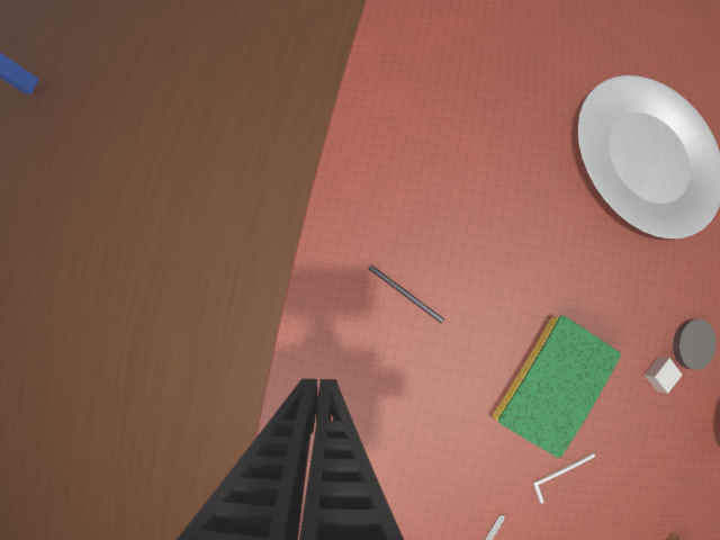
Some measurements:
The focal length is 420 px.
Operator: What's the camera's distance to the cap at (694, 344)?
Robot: 31.1 cm
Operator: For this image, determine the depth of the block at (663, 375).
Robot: 30.4 cm
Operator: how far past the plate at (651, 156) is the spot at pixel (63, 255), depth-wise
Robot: 102.8 cm
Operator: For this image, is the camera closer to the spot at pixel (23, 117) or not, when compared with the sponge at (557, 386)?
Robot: no
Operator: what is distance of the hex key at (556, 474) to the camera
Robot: 32.5 cm
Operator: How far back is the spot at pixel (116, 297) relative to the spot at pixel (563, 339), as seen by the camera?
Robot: 98.4 cm
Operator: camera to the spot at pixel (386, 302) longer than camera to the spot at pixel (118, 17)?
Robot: no
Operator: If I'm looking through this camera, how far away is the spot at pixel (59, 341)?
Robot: 132.7 cm
